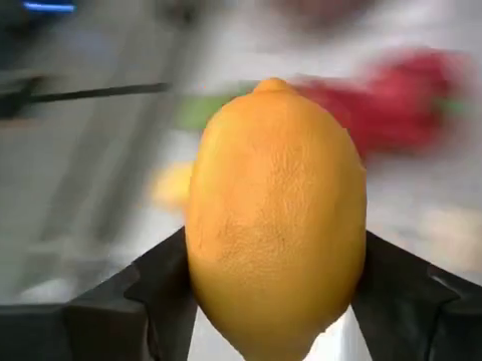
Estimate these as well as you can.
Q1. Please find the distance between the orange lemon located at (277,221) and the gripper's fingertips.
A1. ~0.038 m

